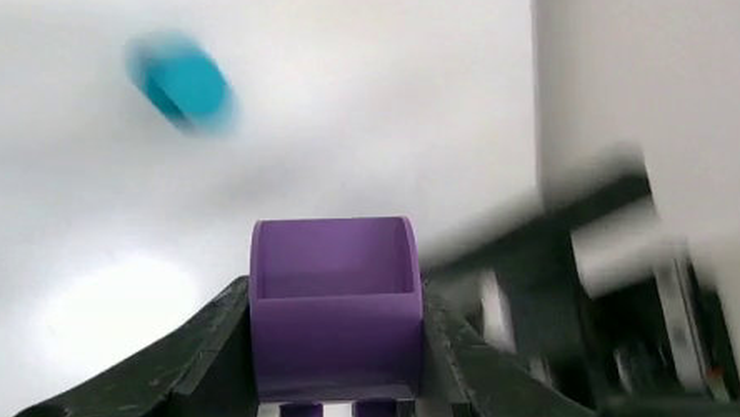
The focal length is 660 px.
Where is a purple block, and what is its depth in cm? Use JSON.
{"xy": [337, 301], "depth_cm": 12.3}
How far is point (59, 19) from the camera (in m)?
0.381
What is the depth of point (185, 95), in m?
0.415
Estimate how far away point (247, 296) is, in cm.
13.2
